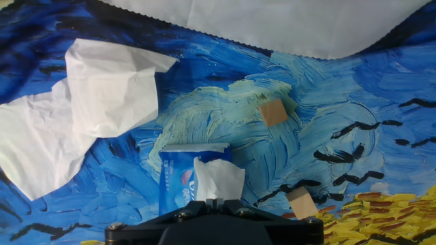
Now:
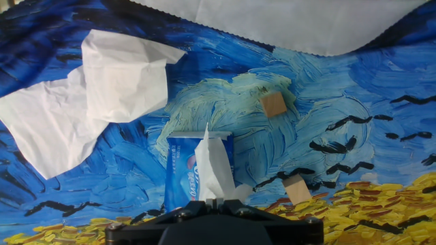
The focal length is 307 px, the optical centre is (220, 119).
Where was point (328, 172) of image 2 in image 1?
[334, 183]
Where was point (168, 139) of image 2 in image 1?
[160, 153]
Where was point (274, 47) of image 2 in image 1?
[272, 52]
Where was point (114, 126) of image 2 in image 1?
[103, 141]
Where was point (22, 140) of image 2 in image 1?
[5, 159]
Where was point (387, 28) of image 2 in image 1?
[392, 27]
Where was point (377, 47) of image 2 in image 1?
[383, 48]
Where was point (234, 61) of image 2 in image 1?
[230, 68]
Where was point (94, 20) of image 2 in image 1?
[79, 29]
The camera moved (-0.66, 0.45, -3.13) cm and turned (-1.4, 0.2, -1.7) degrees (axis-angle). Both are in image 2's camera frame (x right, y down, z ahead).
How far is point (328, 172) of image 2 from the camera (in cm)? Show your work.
Same point in image 1: (334, 183)
Lens distortion: small
Corrected for the turn = (334, 183) rotated by (1.4, -0.2, 1.7) degrees = (330, 178)
Disparity in y = 178 − 172 = 6 px, too small to triangulate
Depth ≈ 47.1 cm
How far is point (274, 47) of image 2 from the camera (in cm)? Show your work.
Same point in image 1: (272, 52)
Lens distortion: small
Corrected for the turn = (272, 52) rotated by (1.4, -0.2, 1.7) degrees = (273, 46)
Disparity in x = 273 − 274 = -1 px, too small to triangulate
Depth ≈ 44.7 cm
